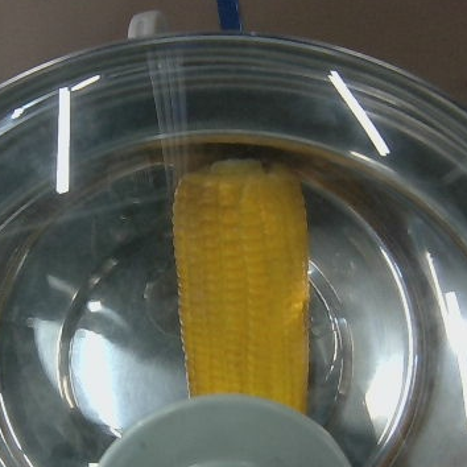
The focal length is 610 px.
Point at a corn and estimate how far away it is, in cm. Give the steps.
Pixel: (238, 211)
Edges: (178, 286), (308, 286)
Span in pixels = 308 - 178 = 130 px
True span ≈ 4.8 cm
Depth = focal length × true span / span in pixels = 610 × 4.8 / 130 = 22.5 cm
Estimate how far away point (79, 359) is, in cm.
29.1
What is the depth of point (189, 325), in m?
0.23
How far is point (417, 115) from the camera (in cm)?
16.7
